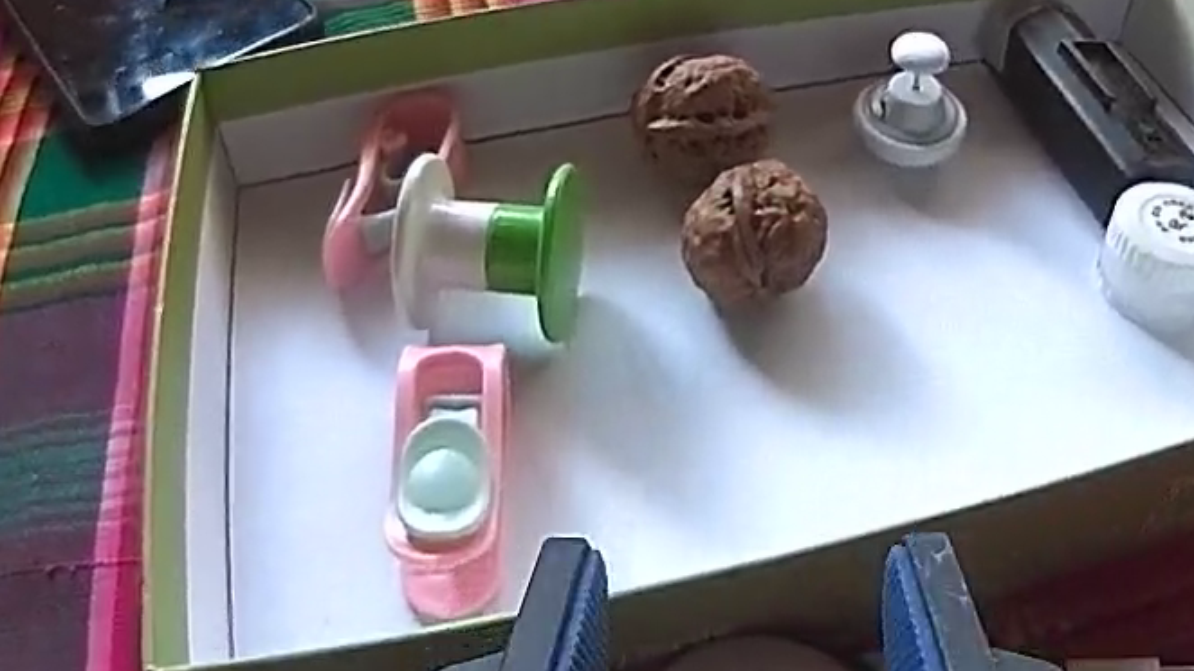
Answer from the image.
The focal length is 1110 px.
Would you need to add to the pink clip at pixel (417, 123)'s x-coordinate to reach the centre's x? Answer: yes
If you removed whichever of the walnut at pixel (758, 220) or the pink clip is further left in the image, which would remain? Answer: the walnut
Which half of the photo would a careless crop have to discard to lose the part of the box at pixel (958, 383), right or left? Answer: right
